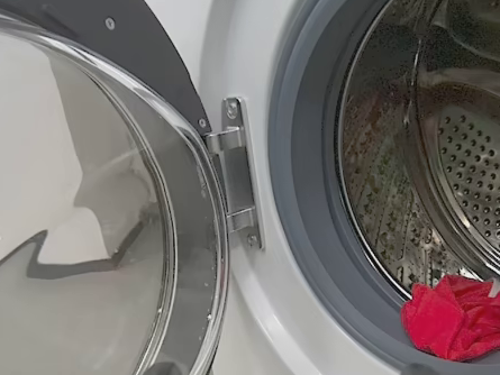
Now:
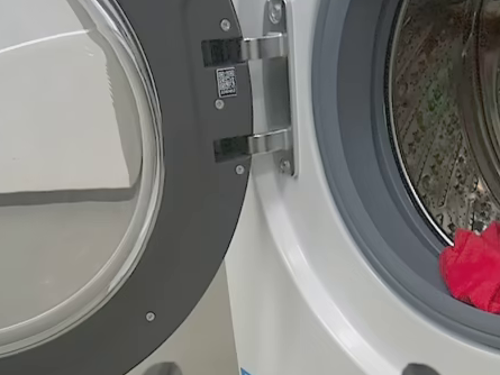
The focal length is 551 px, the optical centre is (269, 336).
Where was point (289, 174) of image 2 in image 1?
[257, 247]
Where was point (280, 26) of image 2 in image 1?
[237, 120]
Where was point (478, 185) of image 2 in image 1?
[432, 236]
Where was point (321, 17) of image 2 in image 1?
[274, 106]
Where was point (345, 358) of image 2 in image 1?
out of view
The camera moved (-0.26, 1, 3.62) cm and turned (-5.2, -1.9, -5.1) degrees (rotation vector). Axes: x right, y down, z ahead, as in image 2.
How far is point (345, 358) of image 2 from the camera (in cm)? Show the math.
Same point in image 1: out of view, so can't triangulate
Estimated depth ≈ 53.2 cm
